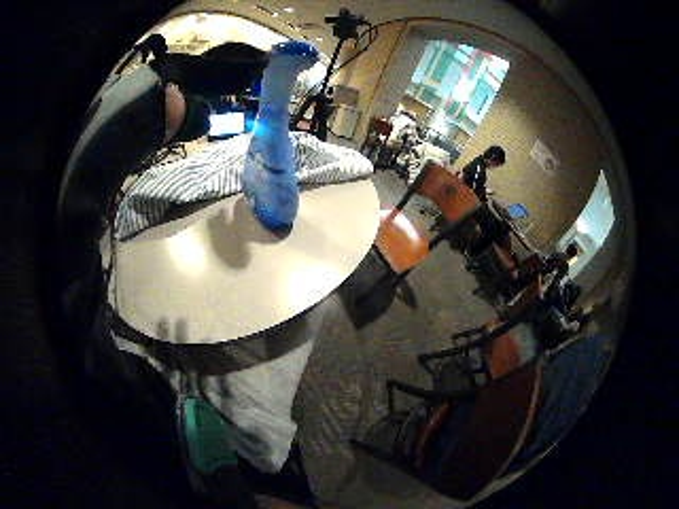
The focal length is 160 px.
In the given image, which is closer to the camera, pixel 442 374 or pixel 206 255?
pixel 206 255

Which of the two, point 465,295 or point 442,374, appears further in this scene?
point 465,295

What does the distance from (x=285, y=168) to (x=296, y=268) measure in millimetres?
119

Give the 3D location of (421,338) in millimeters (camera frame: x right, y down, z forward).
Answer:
(541, 661, 964)

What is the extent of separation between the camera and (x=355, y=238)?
265mm

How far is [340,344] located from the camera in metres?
0.818

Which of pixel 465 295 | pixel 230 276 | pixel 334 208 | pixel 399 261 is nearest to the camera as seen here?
pixel 230 276

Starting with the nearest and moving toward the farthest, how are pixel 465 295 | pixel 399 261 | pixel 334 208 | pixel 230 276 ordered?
1. pixel 230 276
2. pixel 334 208
3. pixel 399 261
4. pixel 465 295

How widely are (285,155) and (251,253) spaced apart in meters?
0.126

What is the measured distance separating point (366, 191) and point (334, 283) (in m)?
0.264

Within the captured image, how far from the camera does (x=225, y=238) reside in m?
0.187

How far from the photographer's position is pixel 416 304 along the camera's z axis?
1140mm

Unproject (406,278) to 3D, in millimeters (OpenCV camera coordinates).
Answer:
(512, 281, 1266)

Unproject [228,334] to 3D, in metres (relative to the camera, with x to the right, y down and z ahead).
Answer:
(-0.113, 0.086, 0.120)

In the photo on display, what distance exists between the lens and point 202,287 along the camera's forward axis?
0.137m

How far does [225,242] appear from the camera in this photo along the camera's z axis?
0.184 m

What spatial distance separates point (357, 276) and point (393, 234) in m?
0.467

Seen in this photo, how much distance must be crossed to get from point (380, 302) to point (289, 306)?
101.2cm

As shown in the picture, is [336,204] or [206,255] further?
[336,204]

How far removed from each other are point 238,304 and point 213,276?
48 millimetres

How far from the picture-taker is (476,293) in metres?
1.443

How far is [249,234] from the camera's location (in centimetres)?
20.5

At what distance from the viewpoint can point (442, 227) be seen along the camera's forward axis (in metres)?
1.947
